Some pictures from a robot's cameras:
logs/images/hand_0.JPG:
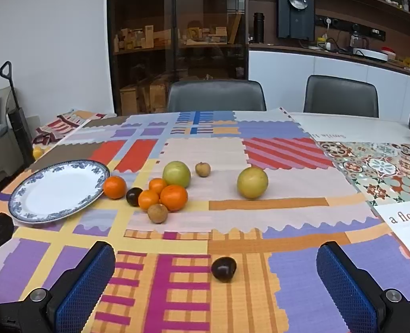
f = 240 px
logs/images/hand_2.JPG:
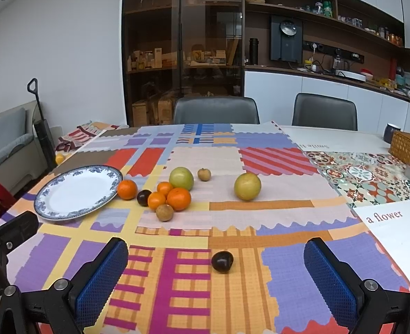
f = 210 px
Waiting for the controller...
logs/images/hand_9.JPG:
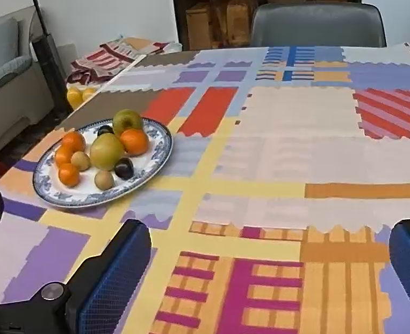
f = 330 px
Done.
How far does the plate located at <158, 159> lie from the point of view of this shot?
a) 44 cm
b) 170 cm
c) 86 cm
a)
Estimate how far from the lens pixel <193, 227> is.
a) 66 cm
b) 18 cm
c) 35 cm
c)
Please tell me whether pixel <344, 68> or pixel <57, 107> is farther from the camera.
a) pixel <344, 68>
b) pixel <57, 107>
b)
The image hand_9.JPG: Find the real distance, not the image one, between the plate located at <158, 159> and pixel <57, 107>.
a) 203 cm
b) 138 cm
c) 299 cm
a)
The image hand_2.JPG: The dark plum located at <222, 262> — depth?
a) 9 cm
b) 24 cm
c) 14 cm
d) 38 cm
b)
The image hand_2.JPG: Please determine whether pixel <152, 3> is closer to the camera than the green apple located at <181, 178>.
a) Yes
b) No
b)
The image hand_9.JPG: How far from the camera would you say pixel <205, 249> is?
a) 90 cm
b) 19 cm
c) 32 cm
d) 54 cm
c)
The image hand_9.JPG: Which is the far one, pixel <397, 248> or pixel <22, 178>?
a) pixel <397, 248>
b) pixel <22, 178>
b)
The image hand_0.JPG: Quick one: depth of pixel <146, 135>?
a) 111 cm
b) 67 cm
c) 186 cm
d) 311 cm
b)
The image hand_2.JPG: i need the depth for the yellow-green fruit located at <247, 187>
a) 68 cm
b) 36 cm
b)
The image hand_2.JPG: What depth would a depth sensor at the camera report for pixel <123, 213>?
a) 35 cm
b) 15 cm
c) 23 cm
a)
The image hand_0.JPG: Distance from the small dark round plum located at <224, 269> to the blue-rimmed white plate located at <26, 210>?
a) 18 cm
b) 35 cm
b)
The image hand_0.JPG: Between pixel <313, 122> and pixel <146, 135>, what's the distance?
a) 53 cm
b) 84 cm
a)
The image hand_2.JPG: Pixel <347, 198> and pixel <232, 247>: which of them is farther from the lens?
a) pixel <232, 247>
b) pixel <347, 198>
b)
